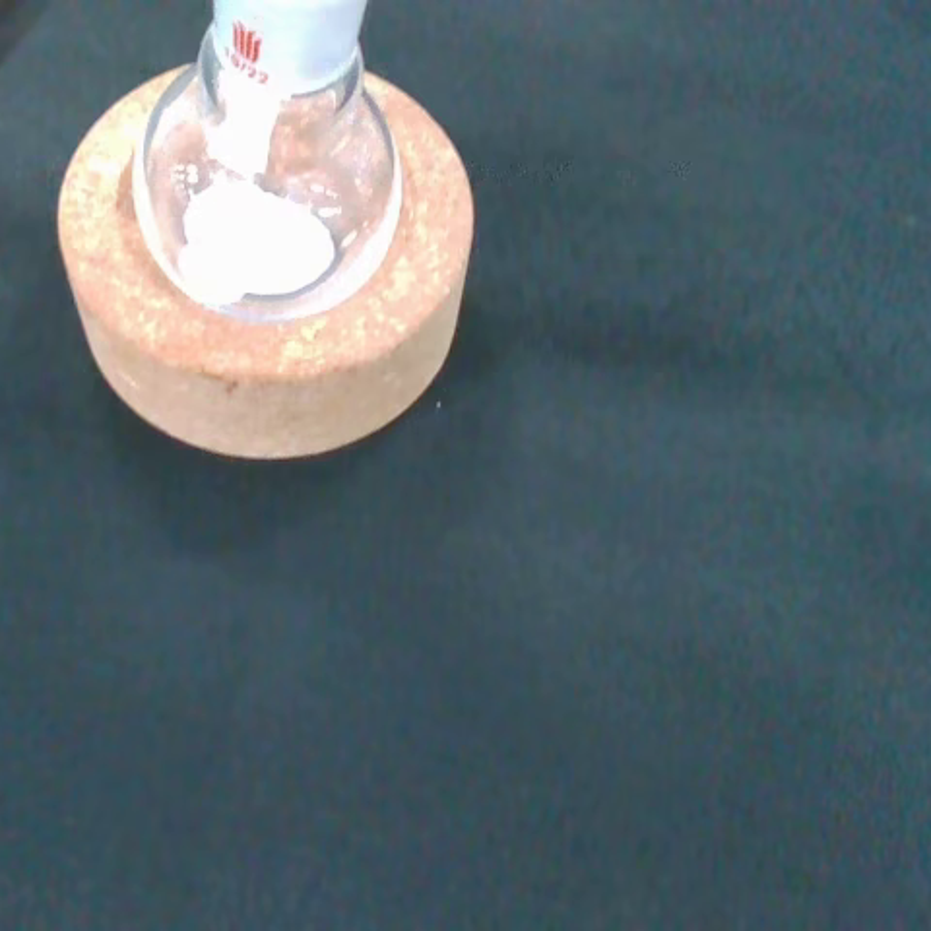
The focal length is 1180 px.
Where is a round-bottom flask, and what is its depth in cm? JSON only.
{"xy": [268, 192], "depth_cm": 20.7}
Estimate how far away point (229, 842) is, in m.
0.20
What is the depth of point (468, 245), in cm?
22.5
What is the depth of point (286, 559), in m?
0.22
